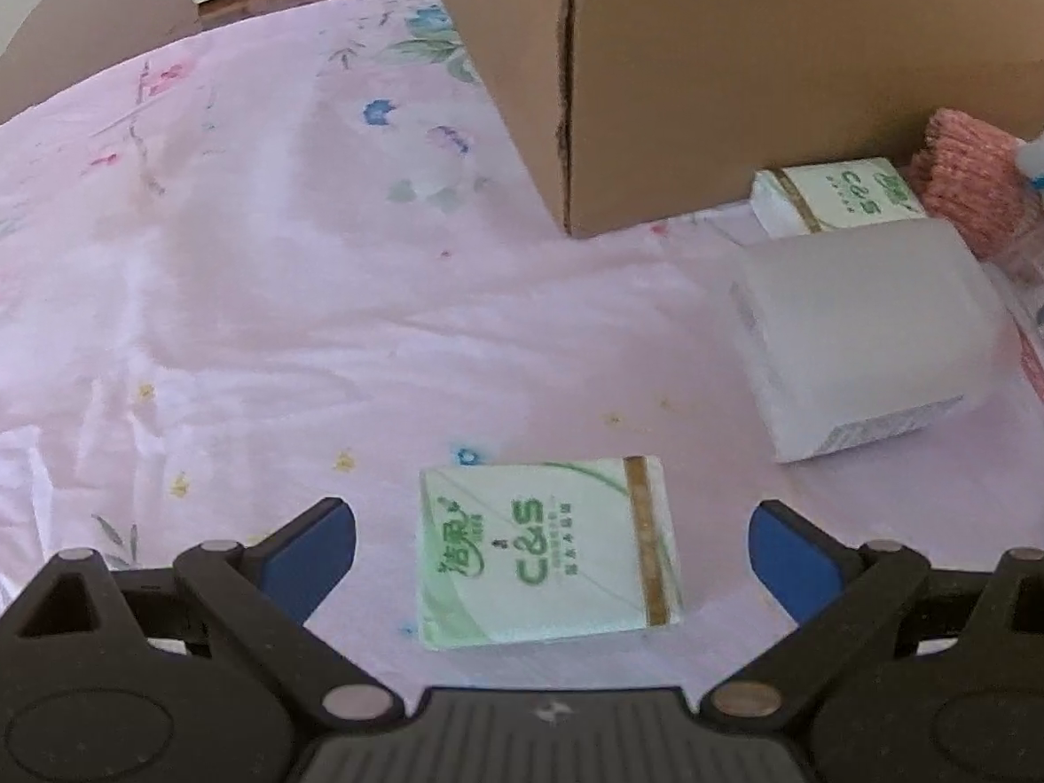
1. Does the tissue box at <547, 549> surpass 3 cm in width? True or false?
true
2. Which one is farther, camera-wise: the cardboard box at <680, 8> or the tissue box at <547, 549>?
cardboard box
